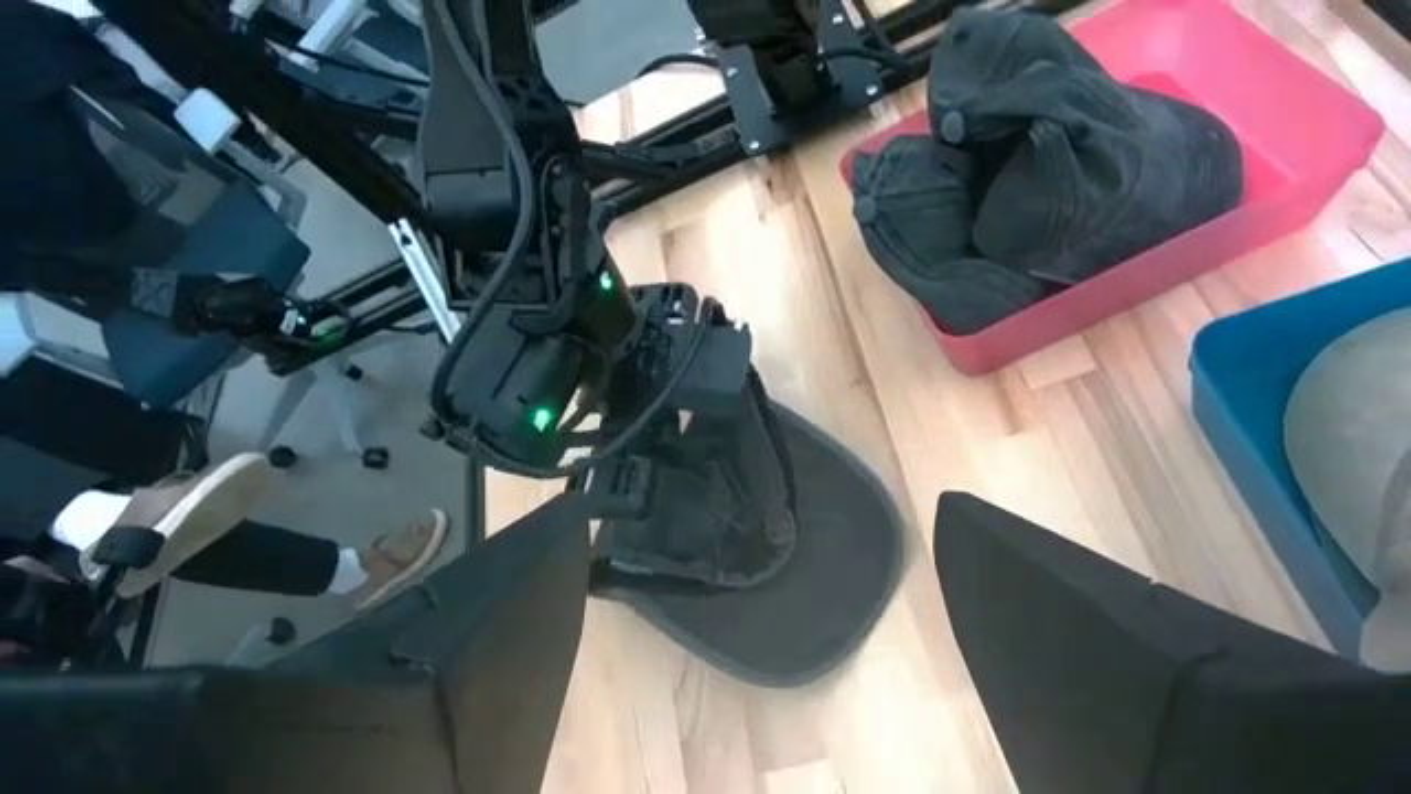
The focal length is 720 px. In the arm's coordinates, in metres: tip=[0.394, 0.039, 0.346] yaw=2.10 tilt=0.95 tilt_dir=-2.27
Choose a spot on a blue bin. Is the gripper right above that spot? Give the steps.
Blue bin: at (1257, 349)
Where the gripper would land: (989, 727)
Error right in the image ~ 0.175 m
Error up in the image ~ 0.178 m
Image right, in the arm's axes = (cos(yaw), sin(yaw)) = (cos(2.10), sin(2.10)) = (-0.505, 0.863)
Image up, in the arm's axes = (-sin(yaw), cos(yaw)) = (-0.863, -0.505)
Move = error right * image right + error up * image up = 0.175 * (-0.505, 0.863) + 0.178 * (-0.863, -0.505) = (-0.242, 0.061) m
Target = tip + move = (0.394, 0.039) + (-0.242, 0.061) = (0.152, 0.100) m
Distance to move = sqrt((-0.242)**2 + 0.061**2) = 0.250 m
Lined up (within 0.02 m)? 0.250 >= 0.02, so no
